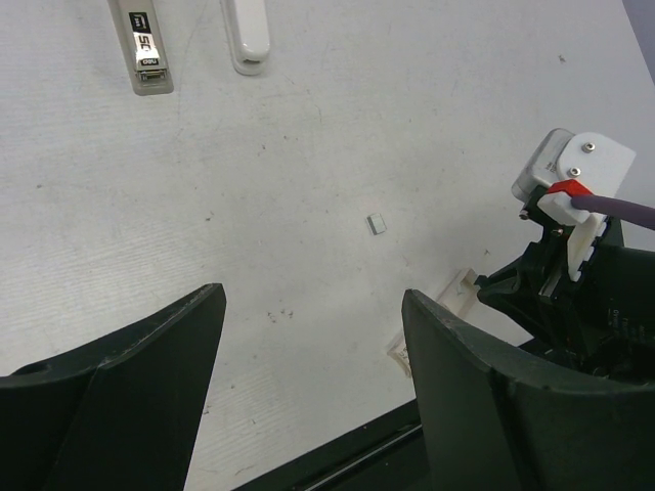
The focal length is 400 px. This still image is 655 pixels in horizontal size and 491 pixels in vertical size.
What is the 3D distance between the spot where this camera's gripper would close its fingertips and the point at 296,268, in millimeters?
212

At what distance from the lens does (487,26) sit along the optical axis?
0.498m

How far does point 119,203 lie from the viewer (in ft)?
1.045

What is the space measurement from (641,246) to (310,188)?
0.466 meters

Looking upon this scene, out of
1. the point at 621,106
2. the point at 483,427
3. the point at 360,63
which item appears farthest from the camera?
the point at 621,106

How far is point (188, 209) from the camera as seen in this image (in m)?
0.337

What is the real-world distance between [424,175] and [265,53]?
19.8cm

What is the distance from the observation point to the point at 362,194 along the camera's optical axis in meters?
0.396

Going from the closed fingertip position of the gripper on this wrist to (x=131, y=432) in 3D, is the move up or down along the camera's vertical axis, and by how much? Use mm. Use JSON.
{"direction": "down", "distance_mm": 20}

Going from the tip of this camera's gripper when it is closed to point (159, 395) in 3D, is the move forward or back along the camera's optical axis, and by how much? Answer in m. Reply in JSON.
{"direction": "back", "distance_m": 0.055}

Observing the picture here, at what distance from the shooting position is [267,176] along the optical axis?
36.5 centimetres

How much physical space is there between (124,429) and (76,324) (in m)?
0.261

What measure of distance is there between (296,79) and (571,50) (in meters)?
0.414

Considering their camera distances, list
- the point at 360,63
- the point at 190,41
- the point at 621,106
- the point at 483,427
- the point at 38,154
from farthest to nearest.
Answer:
the point at 621,106 → the point at 360,63 → the point at 190,41 → the point at 38,154 → the point at 483,427

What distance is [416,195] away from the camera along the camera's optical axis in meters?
0.418

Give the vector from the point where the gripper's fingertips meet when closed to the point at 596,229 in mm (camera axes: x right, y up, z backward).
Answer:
(155, 28, -72)

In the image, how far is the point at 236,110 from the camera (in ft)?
1.199

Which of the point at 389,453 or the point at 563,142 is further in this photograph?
the point at 389,453

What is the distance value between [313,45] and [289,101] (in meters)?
0.072

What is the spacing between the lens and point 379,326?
1.244 ft

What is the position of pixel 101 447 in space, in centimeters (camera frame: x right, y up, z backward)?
(-4.0, -3.5, -7.1)

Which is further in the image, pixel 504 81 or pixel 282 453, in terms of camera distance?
pixel 504 81

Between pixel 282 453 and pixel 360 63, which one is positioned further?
pixel 360 63

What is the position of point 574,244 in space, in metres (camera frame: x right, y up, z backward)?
(0.144, 0.003, -0.231)

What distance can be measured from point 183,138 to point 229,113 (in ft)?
0.160

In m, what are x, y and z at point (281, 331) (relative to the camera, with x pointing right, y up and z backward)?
(-0.037, -0.070, -0.347)

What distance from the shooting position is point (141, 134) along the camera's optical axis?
13.11 inches
